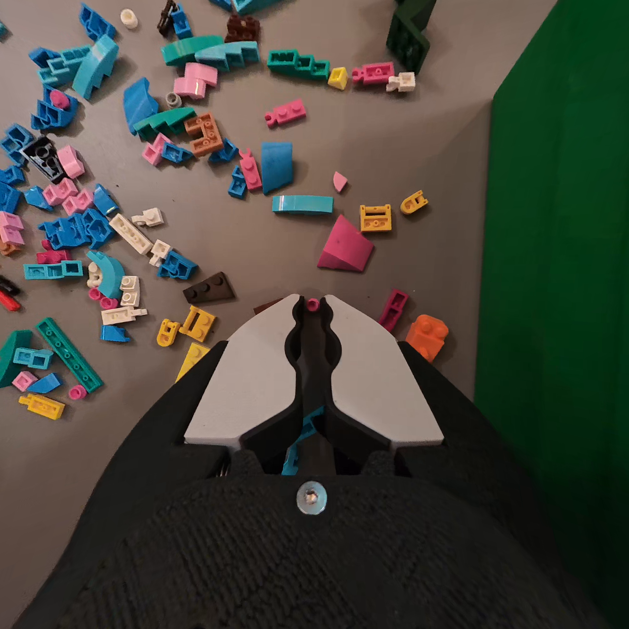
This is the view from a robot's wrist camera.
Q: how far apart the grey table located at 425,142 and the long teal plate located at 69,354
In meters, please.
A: 0.229 m
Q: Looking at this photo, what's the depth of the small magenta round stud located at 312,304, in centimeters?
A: 14.7 cm
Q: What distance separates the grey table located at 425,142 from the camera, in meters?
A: 0.146 m
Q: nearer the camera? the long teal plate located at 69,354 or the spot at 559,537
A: the spot at 559,537
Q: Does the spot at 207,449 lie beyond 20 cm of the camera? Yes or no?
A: no
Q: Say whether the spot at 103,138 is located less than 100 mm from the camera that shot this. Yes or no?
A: no
